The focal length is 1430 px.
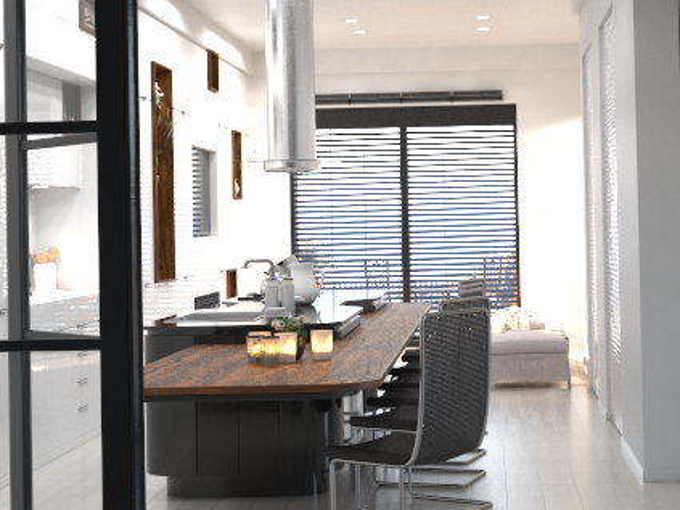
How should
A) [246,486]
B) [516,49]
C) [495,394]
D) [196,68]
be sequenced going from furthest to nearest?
[516,49] → [196,68] → [495,394] → [246,486]

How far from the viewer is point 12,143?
11.3 feet

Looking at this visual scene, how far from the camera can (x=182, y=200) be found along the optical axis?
40.9 ft

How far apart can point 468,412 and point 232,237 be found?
9.16 meters

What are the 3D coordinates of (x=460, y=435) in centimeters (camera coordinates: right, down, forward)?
(49, 74, 585)

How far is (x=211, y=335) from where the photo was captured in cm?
722

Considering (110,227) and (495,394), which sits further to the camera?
(495,394)

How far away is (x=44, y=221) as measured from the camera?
3.44m

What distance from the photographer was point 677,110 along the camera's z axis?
290 inches

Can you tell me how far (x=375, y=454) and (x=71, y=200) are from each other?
263 centimetres

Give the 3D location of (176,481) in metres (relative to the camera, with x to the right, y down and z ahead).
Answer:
(-0.83, 1.15, 7.43)

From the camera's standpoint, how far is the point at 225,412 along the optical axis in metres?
7.22

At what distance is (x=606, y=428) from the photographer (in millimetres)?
9323

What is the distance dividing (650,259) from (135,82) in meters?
4.54

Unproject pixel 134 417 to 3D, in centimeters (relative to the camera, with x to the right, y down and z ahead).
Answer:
(-48, 38, 340)

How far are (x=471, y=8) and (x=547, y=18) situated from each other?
1041mm

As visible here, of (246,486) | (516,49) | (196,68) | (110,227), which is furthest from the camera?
(516,49)

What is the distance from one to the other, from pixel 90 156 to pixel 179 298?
29.3 ft

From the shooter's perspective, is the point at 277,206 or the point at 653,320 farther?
the point at 277,206

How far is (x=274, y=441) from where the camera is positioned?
7195 millimetres

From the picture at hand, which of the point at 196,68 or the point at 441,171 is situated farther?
the point at 441,171

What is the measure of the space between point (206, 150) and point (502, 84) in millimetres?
3732

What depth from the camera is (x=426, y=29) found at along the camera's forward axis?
14379 millimetres
